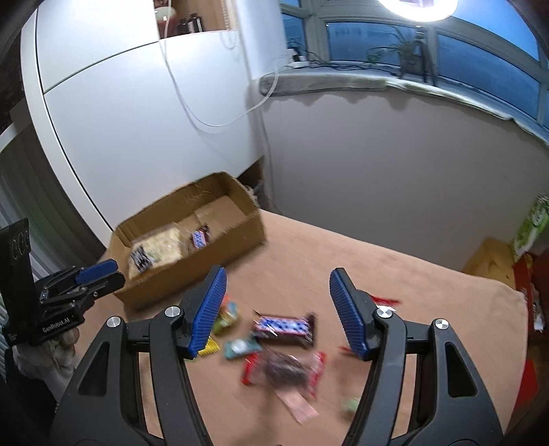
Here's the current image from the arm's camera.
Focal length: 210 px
Q1. Let me know whether the spot at (429,257) is farther from the camera than 130 centimetres. Return a boolean.
A1. false

Q2. State how much farther from the camera the spot at (411,159) is than the spot at (97,166). [cm] Round it. Don't use digits.
A2. twenty centimetres

Q3. I need the actual distance from the spot at (126,238) to the spot at (429,257), not the on-screen one. [cm] Round it. Don't use digits.
A3. ninety-eight centimetres

Q4. Give an estimate of the distance between the spot at (97,166) and the spot at (134,353). [cm] Round it. Don't use digits.
A4. forty-five centimetres

Q5. Hey, which is nearer the camera, the spot at (291,155) or the spot at (126,238)?
A5. the spot at (126,238)

Q6. Find the depth of the spot at (134,353). [cm] Round it. Don't use digits.
A6. six centimetres

